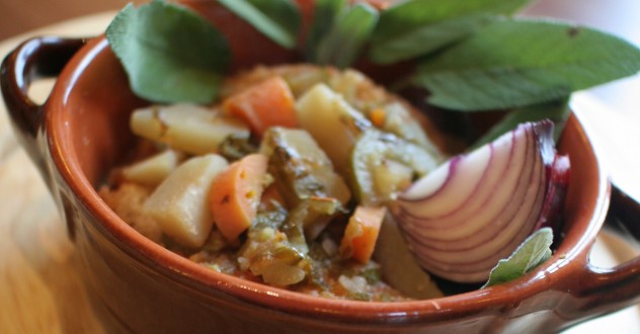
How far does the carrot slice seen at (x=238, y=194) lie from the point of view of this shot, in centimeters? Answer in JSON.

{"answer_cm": 29.5}

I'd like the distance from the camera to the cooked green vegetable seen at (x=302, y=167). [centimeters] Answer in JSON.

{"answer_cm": 31.1}

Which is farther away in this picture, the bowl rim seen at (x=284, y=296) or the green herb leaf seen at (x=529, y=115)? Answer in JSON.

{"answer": "green herb leaf"}

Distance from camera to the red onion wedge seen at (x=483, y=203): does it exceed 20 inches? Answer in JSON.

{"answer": false}

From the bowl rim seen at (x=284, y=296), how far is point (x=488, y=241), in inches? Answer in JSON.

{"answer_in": 3.2}

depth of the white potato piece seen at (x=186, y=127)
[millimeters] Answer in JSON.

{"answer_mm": 330}

